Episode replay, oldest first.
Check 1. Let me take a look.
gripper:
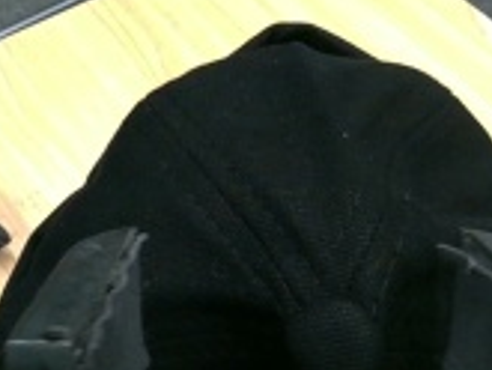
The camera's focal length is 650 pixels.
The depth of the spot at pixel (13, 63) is 19.5 inches.
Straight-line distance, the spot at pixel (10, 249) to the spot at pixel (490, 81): 14.2 inches.
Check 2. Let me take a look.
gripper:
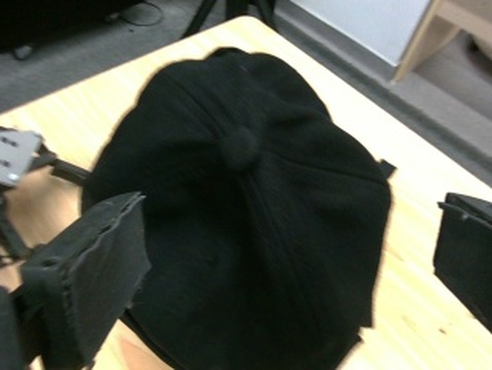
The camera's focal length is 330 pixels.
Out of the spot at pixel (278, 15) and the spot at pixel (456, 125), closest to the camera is the spot at pixel (456, 125).
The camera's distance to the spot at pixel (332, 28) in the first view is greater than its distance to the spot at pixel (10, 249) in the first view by 4.7 inches.
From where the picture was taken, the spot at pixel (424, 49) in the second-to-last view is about 20.1 inches away.
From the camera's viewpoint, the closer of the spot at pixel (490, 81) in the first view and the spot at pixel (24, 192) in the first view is the spot at pixel (24, 192) in the first view.
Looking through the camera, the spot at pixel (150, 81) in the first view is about 19.2 inches away.
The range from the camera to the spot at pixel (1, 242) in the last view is 12.3 inches.
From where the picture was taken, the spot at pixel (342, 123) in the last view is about 19.4 inches away.
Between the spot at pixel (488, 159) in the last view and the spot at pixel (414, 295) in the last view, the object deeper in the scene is the spot at pixel (488, 159) in the last view.
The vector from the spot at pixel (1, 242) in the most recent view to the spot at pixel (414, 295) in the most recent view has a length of 16.4 inches.
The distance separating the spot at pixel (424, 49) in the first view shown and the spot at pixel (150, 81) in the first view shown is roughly 8.3 inches.
